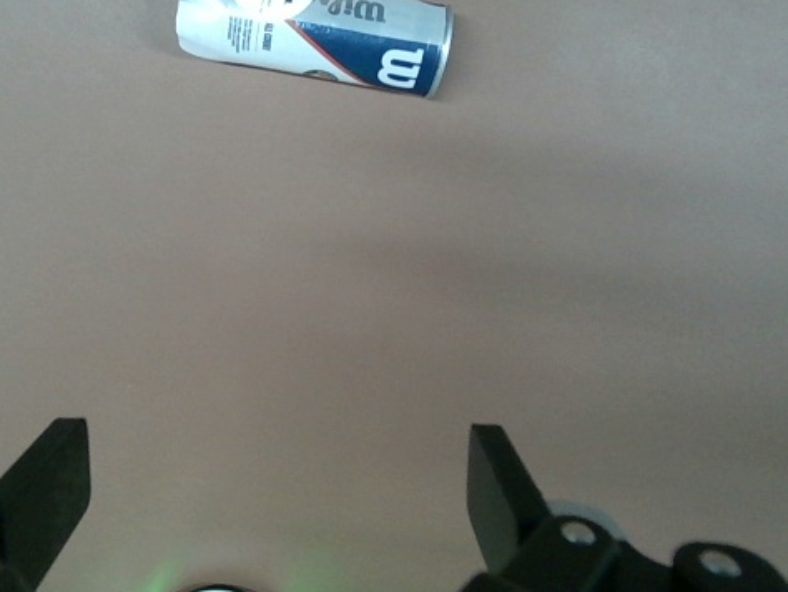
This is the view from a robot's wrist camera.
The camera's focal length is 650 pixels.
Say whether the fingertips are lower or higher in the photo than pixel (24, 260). Lower.
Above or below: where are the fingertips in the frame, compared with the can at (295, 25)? Below.
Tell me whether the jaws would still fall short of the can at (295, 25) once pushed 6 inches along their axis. Yes.
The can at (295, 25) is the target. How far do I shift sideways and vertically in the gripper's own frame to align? Left by 0.4 inches, up by 7.0 inches.
